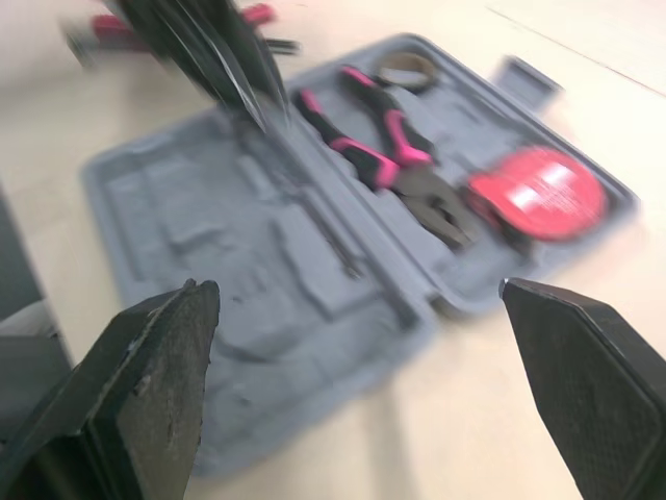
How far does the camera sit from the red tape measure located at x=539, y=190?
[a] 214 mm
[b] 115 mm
a
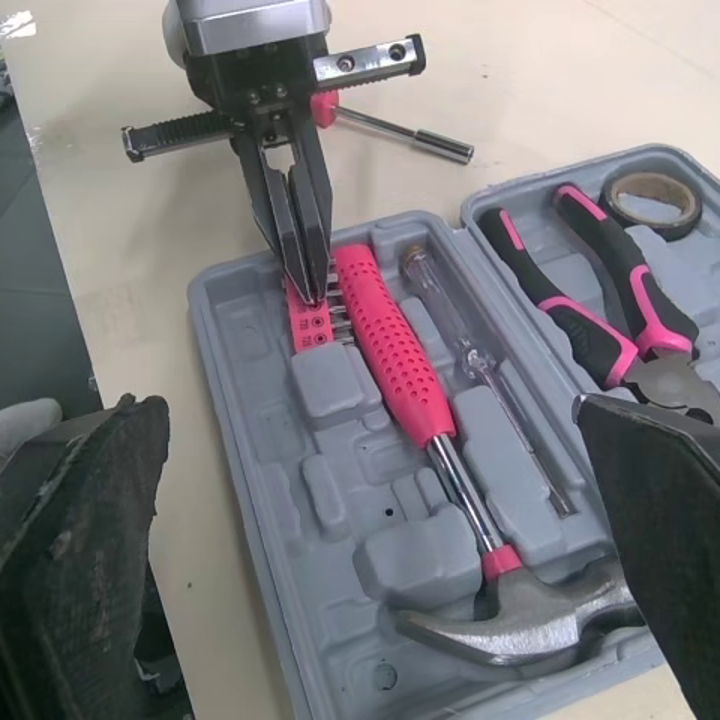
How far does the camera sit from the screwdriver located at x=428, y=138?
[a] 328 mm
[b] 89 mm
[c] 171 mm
a
